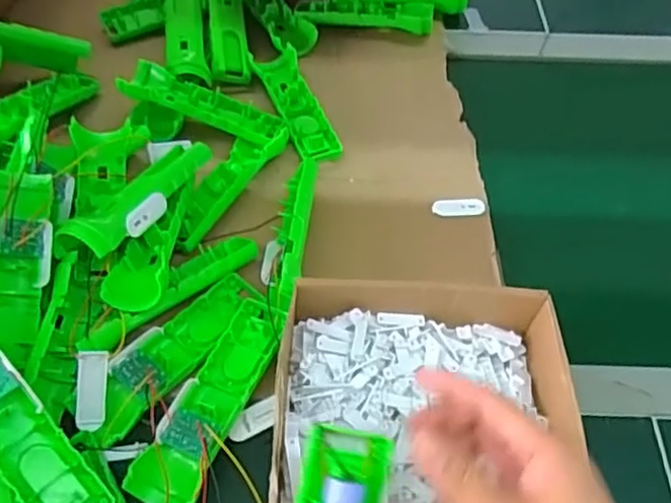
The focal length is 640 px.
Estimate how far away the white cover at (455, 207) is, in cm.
61.0
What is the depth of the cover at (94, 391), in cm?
46.7
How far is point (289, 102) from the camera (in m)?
0.667
